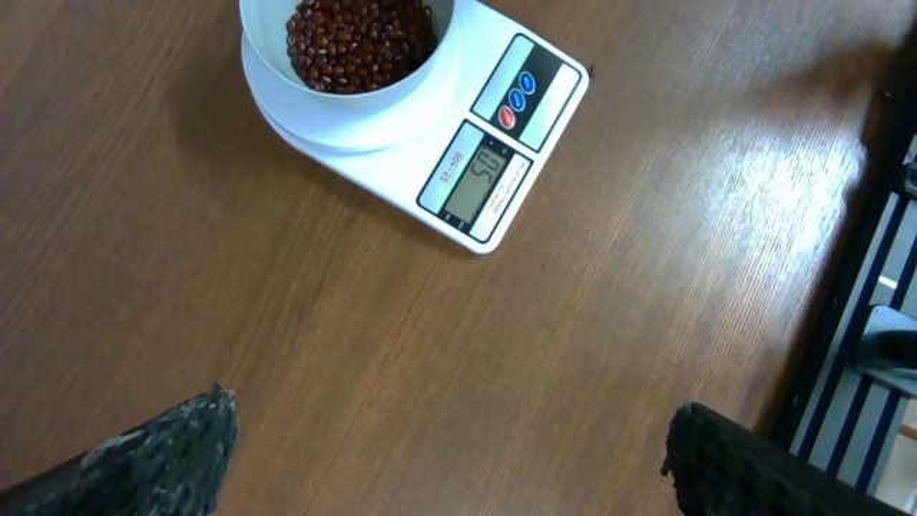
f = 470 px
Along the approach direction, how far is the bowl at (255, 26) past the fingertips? approx. 22.0 centimeters
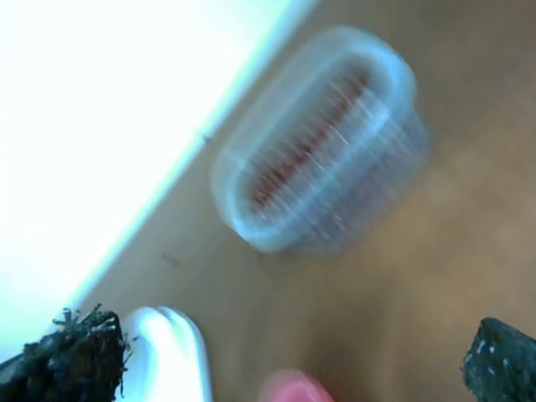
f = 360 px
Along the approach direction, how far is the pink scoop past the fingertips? approx. 8.4 centimeters
